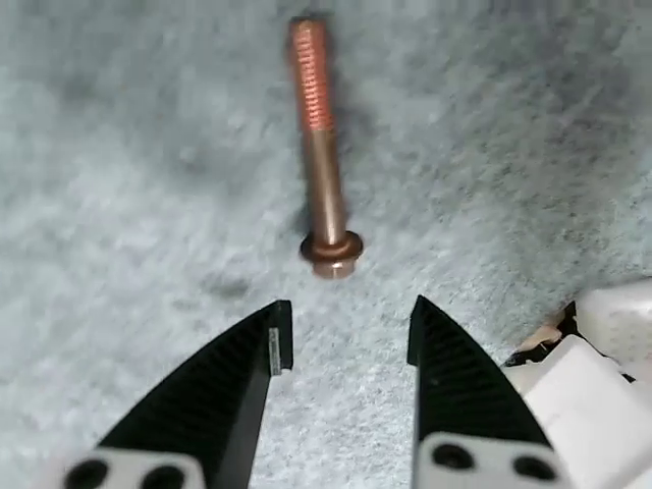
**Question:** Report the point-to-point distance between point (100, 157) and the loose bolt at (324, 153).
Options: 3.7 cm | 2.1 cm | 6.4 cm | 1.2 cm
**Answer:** 6.4 cm

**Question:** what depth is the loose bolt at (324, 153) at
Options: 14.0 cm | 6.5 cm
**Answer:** 14.0 cm

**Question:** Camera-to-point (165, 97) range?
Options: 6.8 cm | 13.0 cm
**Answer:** 13.0 cm

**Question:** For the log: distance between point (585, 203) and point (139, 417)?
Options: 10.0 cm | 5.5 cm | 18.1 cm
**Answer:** 18.1 cm

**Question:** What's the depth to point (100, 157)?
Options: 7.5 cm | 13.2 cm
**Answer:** 13.2 cm

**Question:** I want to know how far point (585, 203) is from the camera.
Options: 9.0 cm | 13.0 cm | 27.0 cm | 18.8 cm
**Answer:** 18.8 cm

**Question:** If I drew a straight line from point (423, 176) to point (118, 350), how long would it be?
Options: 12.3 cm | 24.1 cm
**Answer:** 12.3 cm

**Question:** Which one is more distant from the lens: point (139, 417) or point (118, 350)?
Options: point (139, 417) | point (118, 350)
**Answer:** point (118, 350)

